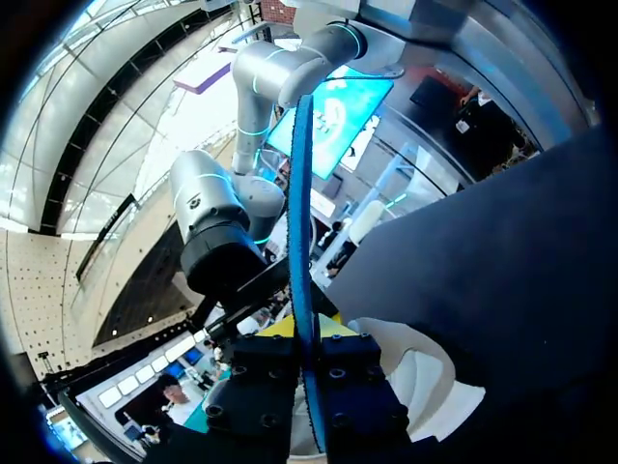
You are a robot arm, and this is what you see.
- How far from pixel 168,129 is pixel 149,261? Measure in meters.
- About 3.699 m.
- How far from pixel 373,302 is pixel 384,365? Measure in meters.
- About 0.340 m.
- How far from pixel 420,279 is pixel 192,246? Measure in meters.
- About 0.328 m.
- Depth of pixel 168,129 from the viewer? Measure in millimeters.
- About 3769 mm.
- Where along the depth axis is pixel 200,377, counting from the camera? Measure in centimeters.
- About 397.6 cm.
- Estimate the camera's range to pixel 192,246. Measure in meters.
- About 0.178 m.
